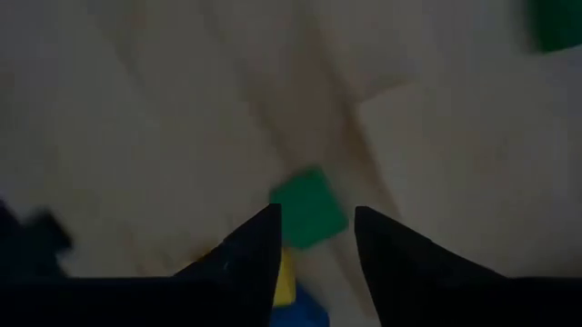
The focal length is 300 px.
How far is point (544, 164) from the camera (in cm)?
16.1
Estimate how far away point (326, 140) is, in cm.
15.6
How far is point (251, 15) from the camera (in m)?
0.139
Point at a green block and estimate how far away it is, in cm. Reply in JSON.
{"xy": [314, 218], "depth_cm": 15.3}
